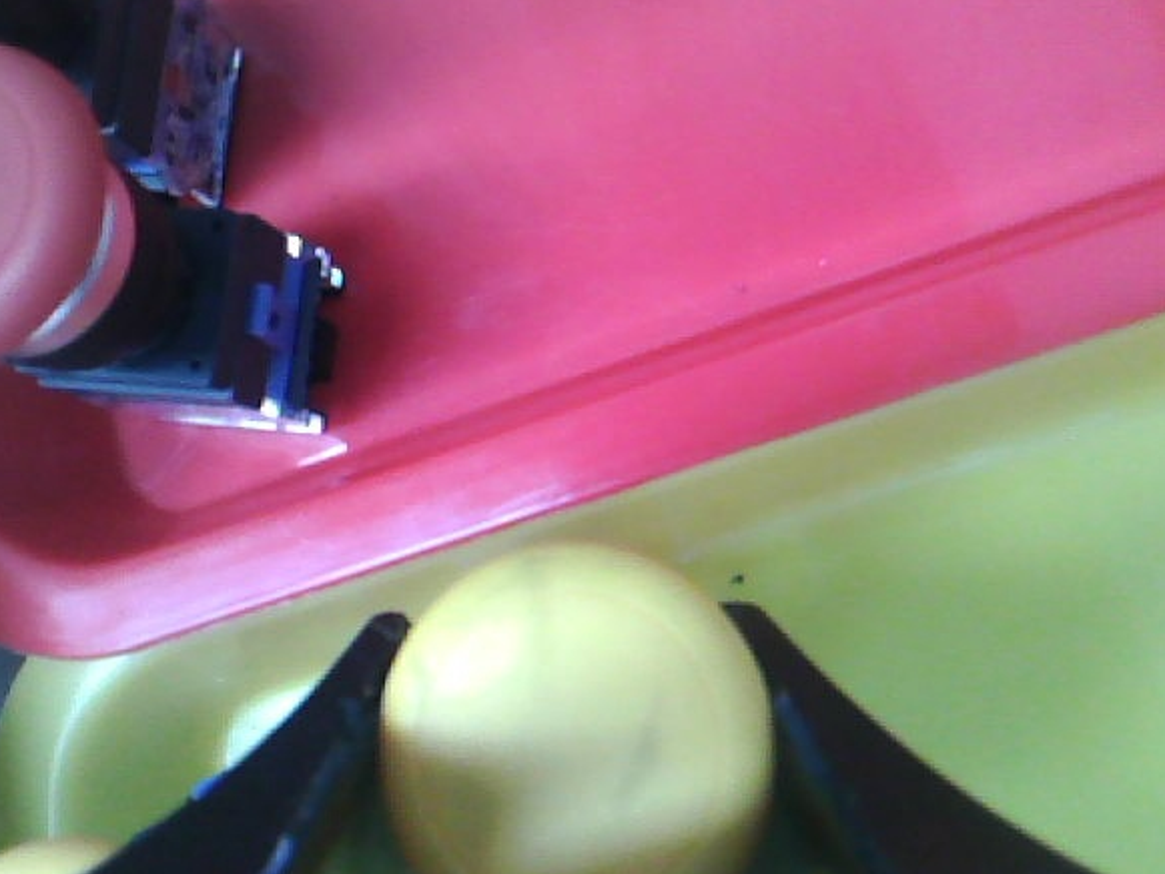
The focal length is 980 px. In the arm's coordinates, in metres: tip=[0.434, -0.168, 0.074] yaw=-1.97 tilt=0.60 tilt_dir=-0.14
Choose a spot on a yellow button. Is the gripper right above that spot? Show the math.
Yellow button: at (576, 752)
Where the gripper would land: (584, 688)
Error right in the image ≈ 0.005 m
Error up in the image ≈ -0.003 m
Image right, in the arm's axes = (cos(yaw), sin(yaw)) = (cos(-1.97), sin(-1.97)) = (-0.389, -0.921)
Image up, in the arm's axes = (-sin(yaw), cos(yaw)) = (0.921, -0.389)
Move = error right × image right + error up × image up = 0.005 × (-0.389, -0.921) + (-0.003) × (0.921, -0.389) = (-0.005, -0.003) m
New position = tip + move = (0.434, -0.168) + (-0.005, -0.003) = (0.429, -0.171) m
Distance to move = √((-0.005)² + (-0.003)²) = 0.006 m
Lined up (within 0.02 m)? 0.006 < 0.02, so yes
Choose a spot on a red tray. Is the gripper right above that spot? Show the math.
Red tray: at (724, 181)
Where the gripper would land: (584, 688)
Error right in the image ≈ 0.020 m
Error up in the image ≈ 0.087 m
Image right, in the arm's axes = (cos(yaw), sin(yaw)) = (cos(-1.97), sin(-1.97)) = (-0.389, -0.921)
Image up, in the arm's axes = (-sin(yaw), cos(yaw)) = (0.921, -0.389)
Move = error right × image right + error up × image up = 0.020 × (-0.389, -0.921) + 0.087 × (0.921, -0.389) = (0.072, -0.052) m
New position = tip + move = (0.434, -0.168) + (0.072, -0.052) = (0.506, -0.220) m
Distance to move = √(0.072² + (-0.052)²) = 0.089 m
Lined up (within 0.02 m)? 0.089 ≥ 0.02, so no
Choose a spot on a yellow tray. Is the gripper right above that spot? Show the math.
Yellow tray: at (969, 560)
Where the gripper would land: (584, 688)
Error right in the image ≈ 0.056 m
Error up in the image ≈ 0.017 m
Image right, in the arm's axes = (cos(yaw), sin(yaw)) = (cos(-1.97), sin(-1.97)) = (-0.389, -0.921)
Image up, in the arm's axes = (-sin(yaw), cos(yaw)) = (0.921, -0.389)
Move = error right × image right + error up × image up = 0.056 × (-0.389, -0.921) + 0.017 × (0.921, -0.389) = (-0.006, -0.058) m
New position = tip + move = (0.434, -0.168) + (-0.006, -0.058) = (0.428, -0.226) m
Distance to move = √((-0.006)² + (-0.058)²) = 0.058 m
Lined up (within 0.02 m)? 0.058 ≥ 0.02, so no
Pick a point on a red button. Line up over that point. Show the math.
Red button: at (5, 209)
Where the gripper would land: (584, 688)
Error right in the image ≈ -0.058 m
Error up in the image ≈ 0.054 m
Image right, in the arm's axes = (cos(yaw), sin(yaw)) = (cos(-1.97), sin(-1.97)) = (-0.389, -0.921)
Image up, in the arm's axes = (-sin(yaw), cos(yaw)) = (0.921, -0.389)
Move = error right × image right + error up × image up = -0.058 × (-0.389, -0.921) + 0.054 × (0.921, -0.389) = (0.072, 0.032) m
New position = tip + move = (0.434, -0.168) + (0.072, 0.032) = (0.506, -0.136) m
Distance to move = √(0.072² + 0.032²) = 0.079 m
Already lined up (within 0.02 m)? 0.079 ≥ 0.02, so no
